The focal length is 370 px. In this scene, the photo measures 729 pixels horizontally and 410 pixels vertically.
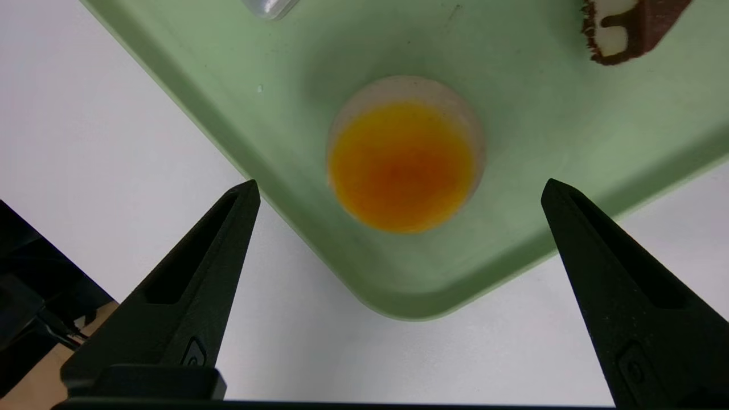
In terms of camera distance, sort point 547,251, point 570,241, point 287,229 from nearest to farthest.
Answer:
point 570,241 → point 547,251 → point 287,229

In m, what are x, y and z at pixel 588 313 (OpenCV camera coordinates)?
(0.055, 0.026, 0.091)

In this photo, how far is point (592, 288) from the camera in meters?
0.089

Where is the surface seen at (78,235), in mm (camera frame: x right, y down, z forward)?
(-169, 16, 214)

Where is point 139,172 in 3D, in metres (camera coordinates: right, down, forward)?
(-0.119, -0.018, 0.193)

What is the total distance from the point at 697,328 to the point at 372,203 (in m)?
0.100

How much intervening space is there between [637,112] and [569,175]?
35 mm

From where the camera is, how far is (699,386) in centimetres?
6.1

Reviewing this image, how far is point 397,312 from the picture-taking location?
0.191 metres

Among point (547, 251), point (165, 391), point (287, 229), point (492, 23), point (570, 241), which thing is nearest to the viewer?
point (165, 391)

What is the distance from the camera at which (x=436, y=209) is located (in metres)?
0.142

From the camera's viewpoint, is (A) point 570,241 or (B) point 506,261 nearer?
(A) point 570,241

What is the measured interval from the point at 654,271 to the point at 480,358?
5.79 inches

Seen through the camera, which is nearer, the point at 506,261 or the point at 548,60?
the point at 548,60

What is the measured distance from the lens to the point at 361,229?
185mm

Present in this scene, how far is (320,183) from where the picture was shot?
179 millimetres

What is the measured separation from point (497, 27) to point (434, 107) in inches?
1.83

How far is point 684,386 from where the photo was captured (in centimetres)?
6.2

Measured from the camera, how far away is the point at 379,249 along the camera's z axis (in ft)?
0.617

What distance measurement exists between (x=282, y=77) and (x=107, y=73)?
0.287ft

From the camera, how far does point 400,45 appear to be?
0.151 metres

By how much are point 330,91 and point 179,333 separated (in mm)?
121

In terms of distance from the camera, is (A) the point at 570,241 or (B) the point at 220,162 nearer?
(A) the point at 570,241
